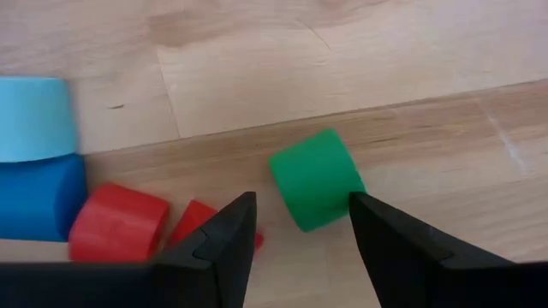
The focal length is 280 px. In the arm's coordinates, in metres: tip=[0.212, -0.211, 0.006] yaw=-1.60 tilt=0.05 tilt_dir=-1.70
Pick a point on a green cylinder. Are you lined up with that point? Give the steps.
Green cylinder: pixel (316, 179)
Going straight down, the gripper lands at: (301, 205)
Error right in the image ≈ 0.006 m
Error up in the image ≈ 0.011 m
Image right, in the arm's axes = (cos(yaw), sin(yaw)) = (cos(-1.60), sin(-1.60)) = (-0.029, -1.000)
Image up, in the arm's axes = (-sin(yaw), cos(yaw)) = (1.000, -0.029)
Move = error right × image right + error up × image up = 0.006 × (-0.029, -1.000) + 0.011 × (1.000, -0.029) = (0.011, -0.006) m
New position = tip + move = (0.212, -0.211) + (0.011, -0.006) = (0.223, -0.217) m
Distance to move = √(0.011² + (-0.006)²) = 0.013 m
Lined up (within 0.02 m)? 0.013 < 0.02, so yes
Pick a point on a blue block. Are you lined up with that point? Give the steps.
Blue block: pixel (38, 196)
Going straight down, the gripper lands at: (301, 205)
Error right in the image ≈ -0.097 m
Error up in the image ≈ 0.008 m
Image right, in the arm's axes = (cos(yaw), sin(yaw)) = (cos(-1.60), sin(-1.60)) = (-0.029, -1.000)
Image up, in the arm's axes = (-sin(yaw), cos(yaw)) = (1.000, -0.029)
Move = error right × image right + error up × image up = -0.097 × (-0.029, -1.000) + 0.008 × (1.000, -0.029) = (0.011, 0.097) m
New position = tip + move = (0.212, -0.211) + (0.011, 0.097) = (0.223, -0.114) m
Distance to move = √(0.011² + 0.097²) = 0.098 m
Lined up (within 0.02 m)? 0.098 ≥ 0.02, so no
